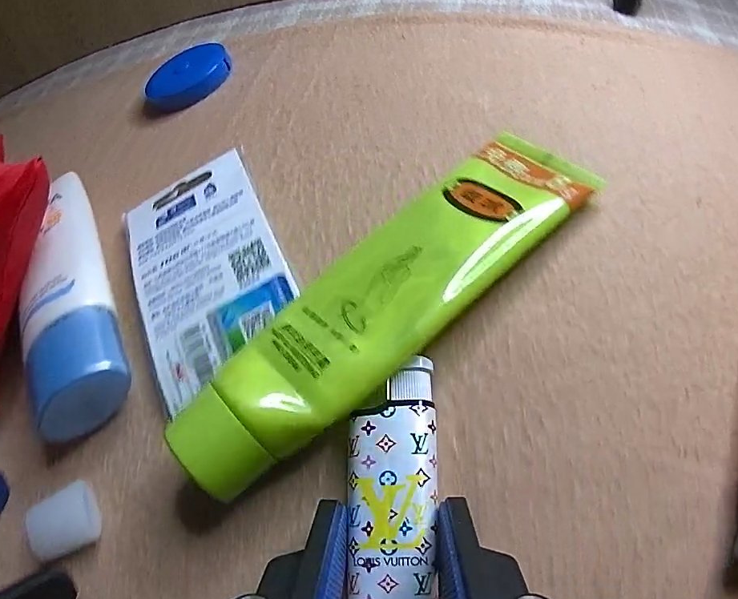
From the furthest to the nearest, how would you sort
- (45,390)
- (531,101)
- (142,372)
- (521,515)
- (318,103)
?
(318,103)
(531,101)
(142,372)
(45,390)
(521,515)

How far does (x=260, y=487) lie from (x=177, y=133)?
182 millimetres

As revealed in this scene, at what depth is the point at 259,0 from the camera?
294 mm

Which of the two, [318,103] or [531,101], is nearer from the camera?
[531,101]

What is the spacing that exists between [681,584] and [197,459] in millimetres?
133

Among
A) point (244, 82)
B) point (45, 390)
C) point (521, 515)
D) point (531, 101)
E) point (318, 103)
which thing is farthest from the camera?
point (244, 82)

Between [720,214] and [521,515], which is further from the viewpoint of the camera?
[720,214]

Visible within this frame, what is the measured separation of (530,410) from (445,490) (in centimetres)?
3.2

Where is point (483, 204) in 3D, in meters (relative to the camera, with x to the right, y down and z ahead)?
(0.035, -0.030, 0.149)

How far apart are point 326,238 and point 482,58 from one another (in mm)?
119

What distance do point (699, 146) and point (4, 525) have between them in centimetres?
32.2

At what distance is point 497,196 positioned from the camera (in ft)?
0.49

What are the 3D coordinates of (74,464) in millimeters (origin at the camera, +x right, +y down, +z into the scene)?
(-111, 56, 153)

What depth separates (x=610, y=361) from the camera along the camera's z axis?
5.08 inches

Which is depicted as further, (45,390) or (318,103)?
(318,103)

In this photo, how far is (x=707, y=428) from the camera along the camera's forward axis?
0.11 m

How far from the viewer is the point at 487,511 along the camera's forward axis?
117 mm

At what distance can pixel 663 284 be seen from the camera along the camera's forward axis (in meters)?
0.14

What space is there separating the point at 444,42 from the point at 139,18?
0.26m

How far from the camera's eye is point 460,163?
0.577ft

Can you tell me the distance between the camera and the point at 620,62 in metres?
0.19

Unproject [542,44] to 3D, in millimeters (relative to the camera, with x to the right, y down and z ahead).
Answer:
(80, -126, 206)

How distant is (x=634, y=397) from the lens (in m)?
0.12
